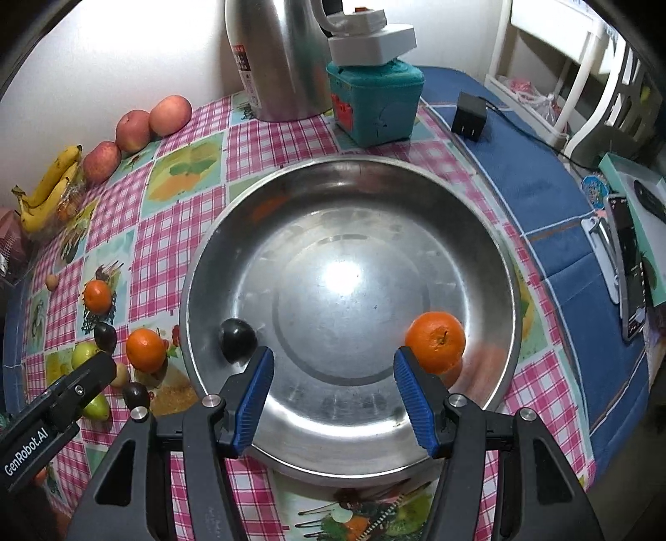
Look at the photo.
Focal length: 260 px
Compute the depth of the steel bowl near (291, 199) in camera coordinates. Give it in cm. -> 20.3 cm
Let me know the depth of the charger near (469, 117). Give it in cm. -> 21.8 cm
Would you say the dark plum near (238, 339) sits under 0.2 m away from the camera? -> yes
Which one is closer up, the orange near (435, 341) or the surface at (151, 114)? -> the orange near (435, 341)
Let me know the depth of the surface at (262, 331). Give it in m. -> 0.180 m
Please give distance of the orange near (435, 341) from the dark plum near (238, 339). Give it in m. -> 0.125 m
